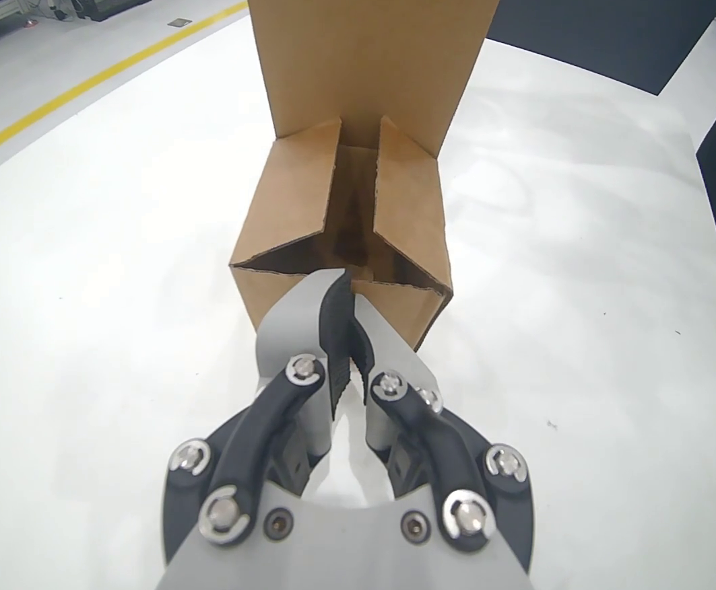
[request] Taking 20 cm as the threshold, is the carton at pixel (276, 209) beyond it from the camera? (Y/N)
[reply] N
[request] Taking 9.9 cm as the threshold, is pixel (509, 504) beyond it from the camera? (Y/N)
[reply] N
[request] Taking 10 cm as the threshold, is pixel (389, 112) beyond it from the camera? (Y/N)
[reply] Y
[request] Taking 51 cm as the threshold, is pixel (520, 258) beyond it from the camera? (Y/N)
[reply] N
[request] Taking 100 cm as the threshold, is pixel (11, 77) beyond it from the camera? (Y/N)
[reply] Y
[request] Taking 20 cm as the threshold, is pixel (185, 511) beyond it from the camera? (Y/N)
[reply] N
